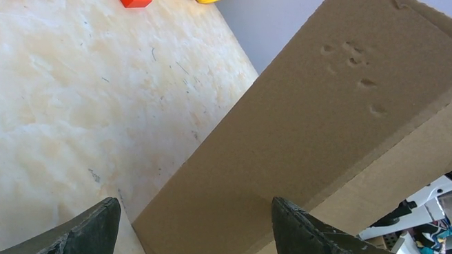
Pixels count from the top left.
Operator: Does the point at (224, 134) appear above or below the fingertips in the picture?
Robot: Above
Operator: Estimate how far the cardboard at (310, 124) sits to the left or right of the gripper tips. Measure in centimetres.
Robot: Right: 5.3 centimetres
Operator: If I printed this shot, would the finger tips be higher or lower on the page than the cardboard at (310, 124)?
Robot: Lower
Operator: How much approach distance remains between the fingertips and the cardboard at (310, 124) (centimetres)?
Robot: 2.1 centimetres
